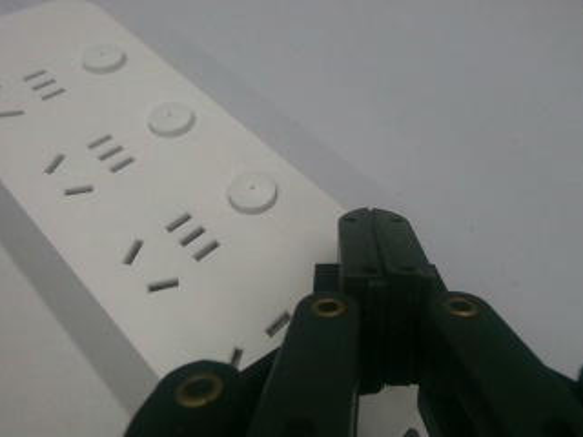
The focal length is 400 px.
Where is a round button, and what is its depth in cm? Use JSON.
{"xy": [252, 186], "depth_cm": 12.0}
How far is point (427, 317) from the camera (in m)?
0.069
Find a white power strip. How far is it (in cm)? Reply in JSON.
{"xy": [163, 228], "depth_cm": 11.1}
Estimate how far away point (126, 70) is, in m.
0.145
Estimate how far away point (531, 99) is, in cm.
21.0
